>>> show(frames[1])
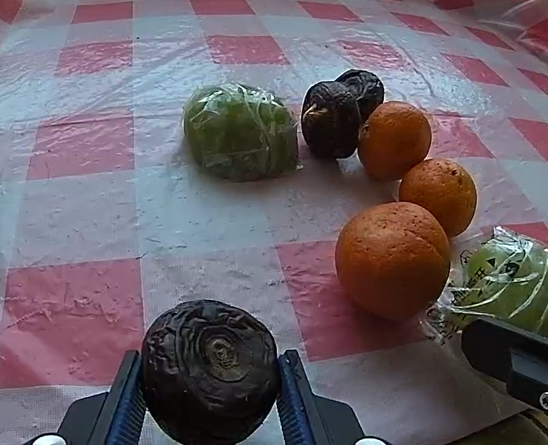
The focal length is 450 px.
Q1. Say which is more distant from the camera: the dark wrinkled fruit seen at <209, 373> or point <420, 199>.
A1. Point <420, 199>.

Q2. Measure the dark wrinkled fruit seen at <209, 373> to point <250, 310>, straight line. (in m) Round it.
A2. Approx. 0.06 metres.

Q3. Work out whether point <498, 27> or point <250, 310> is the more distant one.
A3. Point <498, 27>.

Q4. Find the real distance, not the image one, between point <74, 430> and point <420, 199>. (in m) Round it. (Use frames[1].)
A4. Approx. 0.17 metres.

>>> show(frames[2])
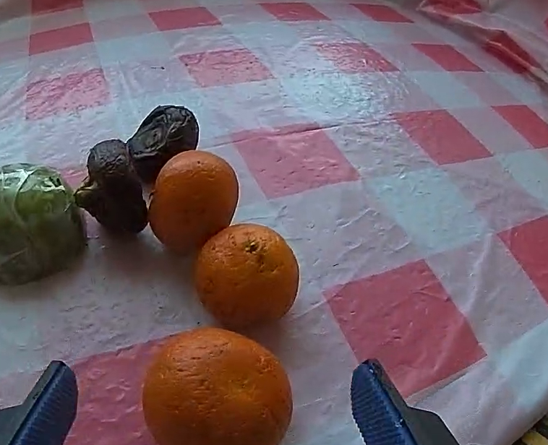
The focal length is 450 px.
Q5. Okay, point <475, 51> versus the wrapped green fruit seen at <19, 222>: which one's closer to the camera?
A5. The wrapped green fruit seen at <19, 222>.

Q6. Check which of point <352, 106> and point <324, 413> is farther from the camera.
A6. Point <352, 106>.

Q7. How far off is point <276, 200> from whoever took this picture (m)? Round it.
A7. Approx. 0.22 metres.

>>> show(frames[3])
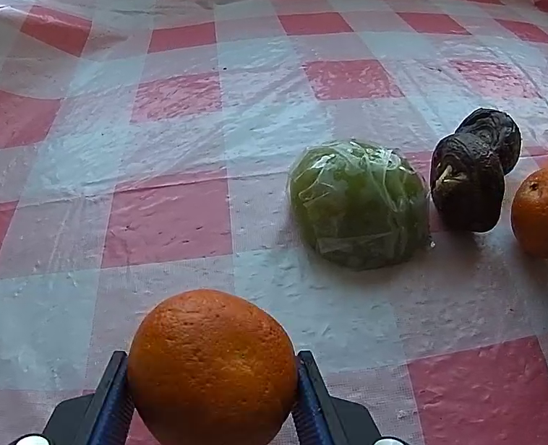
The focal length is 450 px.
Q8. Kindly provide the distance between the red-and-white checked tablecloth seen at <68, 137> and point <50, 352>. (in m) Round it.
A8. Approx. 0.15 metres.

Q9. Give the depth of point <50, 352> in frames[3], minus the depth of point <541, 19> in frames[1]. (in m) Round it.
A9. -0.33 metres.

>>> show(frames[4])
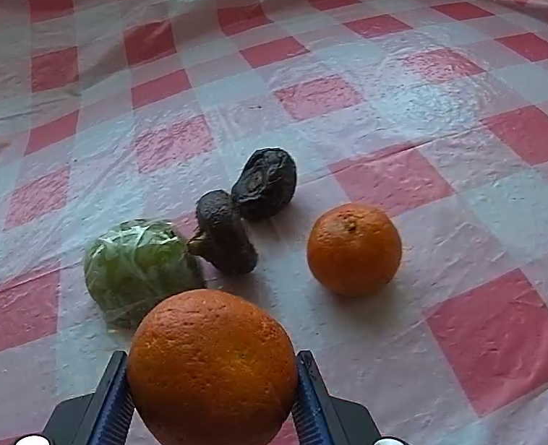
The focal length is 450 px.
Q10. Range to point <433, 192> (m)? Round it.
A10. Approx. 0.23 metres.

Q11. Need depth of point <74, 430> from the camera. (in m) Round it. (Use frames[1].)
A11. Approx. 0.08 metres.

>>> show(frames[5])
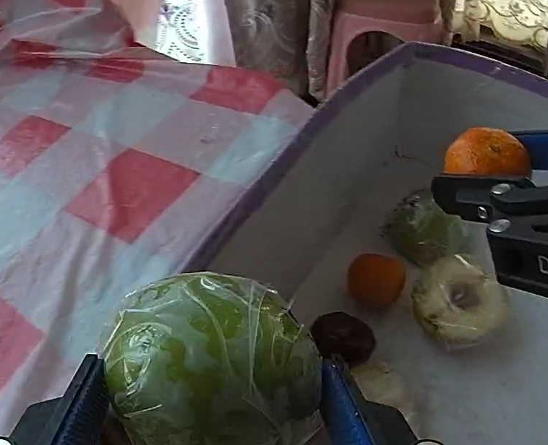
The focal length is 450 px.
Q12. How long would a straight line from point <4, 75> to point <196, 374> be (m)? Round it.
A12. Approx. 0.39 metres.

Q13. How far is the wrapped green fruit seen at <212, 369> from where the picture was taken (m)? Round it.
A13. Approx. 0.09 metres.

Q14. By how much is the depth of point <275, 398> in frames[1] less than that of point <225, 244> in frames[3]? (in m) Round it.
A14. 0.08 metres.

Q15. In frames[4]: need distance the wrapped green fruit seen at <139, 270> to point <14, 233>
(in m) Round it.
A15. Approx. 0.15 metres.

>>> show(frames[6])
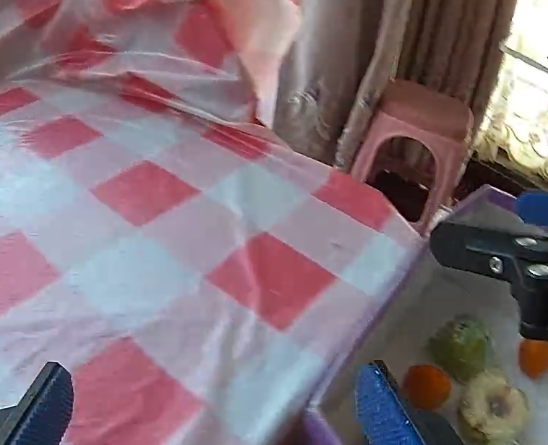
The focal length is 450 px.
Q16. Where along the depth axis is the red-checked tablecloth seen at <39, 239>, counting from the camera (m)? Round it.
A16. Approx. 0.24 metres.

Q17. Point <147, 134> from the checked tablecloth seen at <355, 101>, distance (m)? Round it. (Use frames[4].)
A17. Approx. 0.16 metres.

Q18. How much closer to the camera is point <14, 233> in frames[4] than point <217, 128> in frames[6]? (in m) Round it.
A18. 0.09 metres.

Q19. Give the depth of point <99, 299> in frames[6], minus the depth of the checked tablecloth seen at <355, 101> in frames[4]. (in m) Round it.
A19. -0.10 metres.

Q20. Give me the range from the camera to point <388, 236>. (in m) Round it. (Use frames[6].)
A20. Approx. 0.30 metres.

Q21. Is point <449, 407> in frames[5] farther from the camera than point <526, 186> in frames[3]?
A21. Yes.

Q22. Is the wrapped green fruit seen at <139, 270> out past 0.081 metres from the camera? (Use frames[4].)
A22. Yes.

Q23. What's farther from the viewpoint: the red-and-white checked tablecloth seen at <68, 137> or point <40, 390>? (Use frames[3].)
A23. The red-and-white checked tablecloth seen at <68, 137>.

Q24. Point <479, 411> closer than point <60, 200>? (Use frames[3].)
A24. Yes.

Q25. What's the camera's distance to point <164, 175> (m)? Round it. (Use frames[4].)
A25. Approx. 0.29 metres.

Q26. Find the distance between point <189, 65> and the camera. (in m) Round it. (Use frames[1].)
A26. Approx. 0.30 metres.

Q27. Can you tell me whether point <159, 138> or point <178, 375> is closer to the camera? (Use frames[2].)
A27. Point <178, 375>.

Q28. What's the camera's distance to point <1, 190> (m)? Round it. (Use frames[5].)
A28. Approx. 0.23 metres.

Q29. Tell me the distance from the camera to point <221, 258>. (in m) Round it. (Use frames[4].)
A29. Approx. 0.20 metres.

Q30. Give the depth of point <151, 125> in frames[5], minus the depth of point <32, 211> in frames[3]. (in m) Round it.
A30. 0.06 metres.

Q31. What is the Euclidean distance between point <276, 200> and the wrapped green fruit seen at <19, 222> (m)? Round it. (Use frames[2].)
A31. Approx. 0.12 metres.

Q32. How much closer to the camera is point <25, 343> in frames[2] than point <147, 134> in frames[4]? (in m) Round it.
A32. 0.19 metres.

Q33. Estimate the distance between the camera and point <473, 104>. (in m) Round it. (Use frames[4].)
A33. Approx. 0.29 metres.

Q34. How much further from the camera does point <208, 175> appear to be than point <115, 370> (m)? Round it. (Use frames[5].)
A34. Approx. 0.13 metres.

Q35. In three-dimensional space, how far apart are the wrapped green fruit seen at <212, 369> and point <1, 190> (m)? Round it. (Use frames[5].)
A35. Approx. 0.21 metres.

